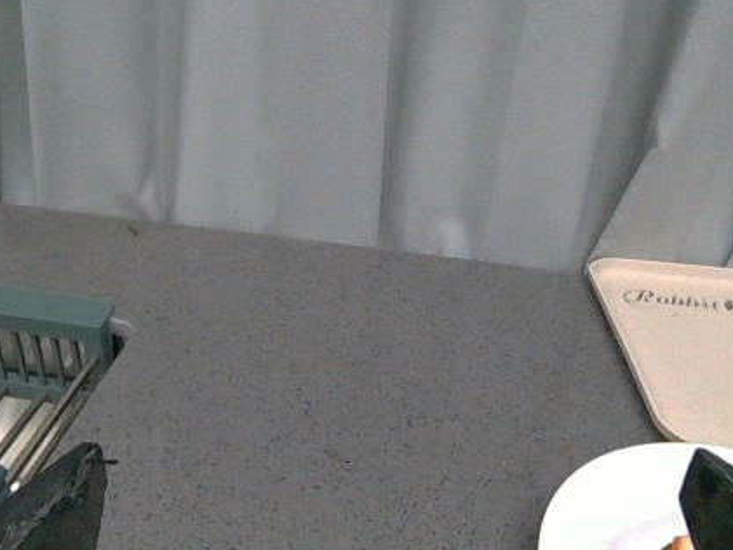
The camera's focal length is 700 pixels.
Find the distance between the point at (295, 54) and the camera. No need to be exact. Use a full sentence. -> The camera sees the point at (295, 54) at a depth of 62 cm.
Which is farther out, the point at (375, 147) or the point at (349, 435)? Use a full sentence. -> Of the point at (375, 147) and the point at (349, 435), the one sitting further away is the point at (375, 147).
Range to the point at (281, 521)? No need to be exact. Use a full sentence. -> The camera sees the point at (281, 521) at a depth of 38 cm.
